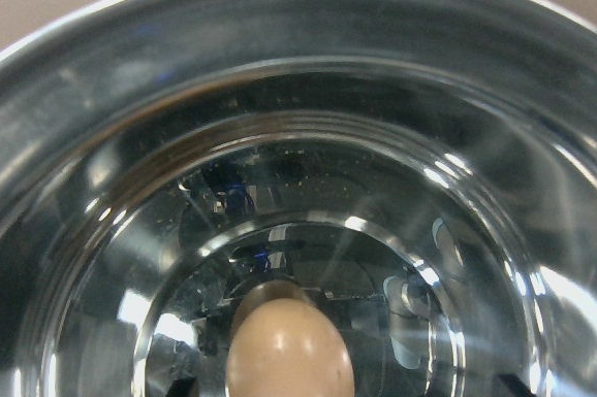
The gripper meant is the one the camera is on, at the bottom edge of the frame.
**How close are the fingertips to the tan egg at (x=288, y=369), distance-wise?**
0.023 metres.

